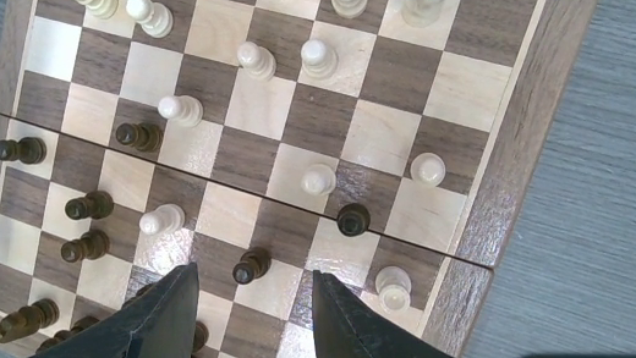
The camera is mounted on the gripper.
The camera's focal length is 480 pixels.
Is the pale pawn seen at 152,15 narrow enough for fingers limited to a 2.9 cm opening?
A. Yes
B. No
Answer: A
in the picture, is the pale pawn seen at 152,15 down or up relative to the dark brown pawn seen at 97,204?
A. down
B. up
Answer: B
